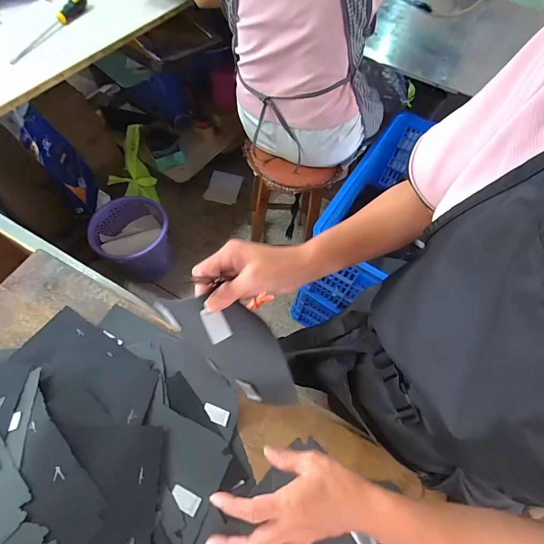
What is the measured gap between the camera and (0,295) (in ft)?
1.672

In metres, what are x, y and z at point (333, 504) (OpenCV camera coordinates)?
(0.056, 0.211, 0.281)

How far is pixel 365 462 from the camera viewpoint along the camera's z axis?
41.9 cm

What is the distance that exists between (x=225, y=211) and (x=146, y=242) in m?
0.457

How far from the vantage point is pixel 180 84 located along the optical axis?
136.5cm

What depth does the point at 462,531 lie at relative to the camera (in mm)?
260

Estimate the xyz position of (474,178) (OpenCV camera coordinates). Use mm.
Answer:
(160, -74, 245)

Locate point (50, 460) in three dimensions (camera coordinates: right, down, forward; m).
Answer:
(-0.252, 0.214, 0.353)

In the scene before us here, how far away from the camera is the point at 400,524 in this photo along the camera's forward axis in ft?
0.892

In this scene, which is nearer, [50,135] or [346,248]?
[346,248]

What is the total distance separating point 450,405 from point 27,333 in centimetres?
57.3

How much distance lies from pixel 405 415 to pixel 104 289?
0.483 meters

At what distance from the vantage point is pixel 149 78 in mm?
1338

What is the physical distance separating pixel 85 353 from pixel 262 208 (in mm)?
769

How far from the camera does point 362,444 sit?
0.431 meters

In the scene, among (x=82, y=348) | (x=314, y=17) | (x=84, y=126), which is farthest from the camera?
(x=84, y=126)

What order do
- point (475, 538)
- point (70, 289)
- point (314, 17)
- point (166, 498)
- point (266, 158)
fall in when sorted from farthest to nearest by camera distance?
point (266, 158), point (314, 17), point (70, 289), point (166, 498), point (475, 538)

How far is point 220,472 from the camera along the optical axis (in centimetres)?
39.6

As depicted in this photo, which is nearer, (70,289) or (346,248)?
(346,248)

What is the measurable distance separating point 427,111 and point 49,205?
1.694 m

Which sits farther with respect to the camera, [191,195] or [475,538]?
[191,195]

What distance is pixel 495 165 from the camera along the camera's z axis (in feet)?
0.745

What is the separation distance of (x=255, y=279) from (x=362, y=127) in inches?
29.05
